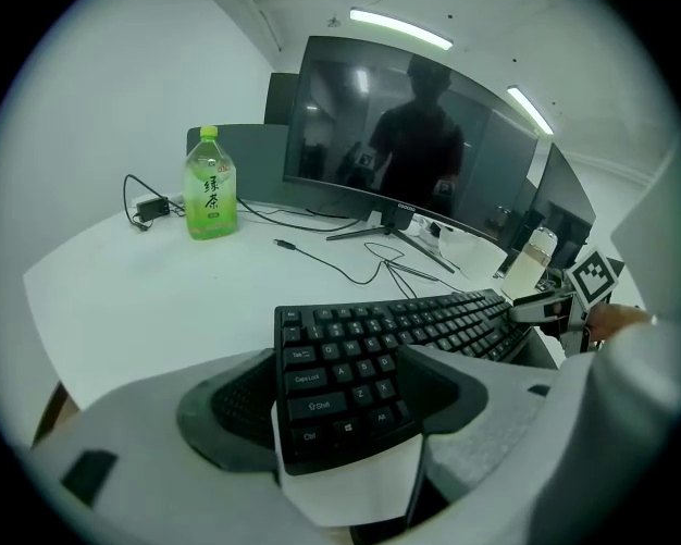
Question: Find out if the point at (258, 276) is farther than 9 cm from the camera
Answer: yes

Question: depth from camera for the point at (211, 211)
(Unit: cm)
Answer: 23 cm

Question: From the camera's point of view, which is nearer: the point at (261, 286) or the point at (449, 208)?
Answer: the point at (261, 286)

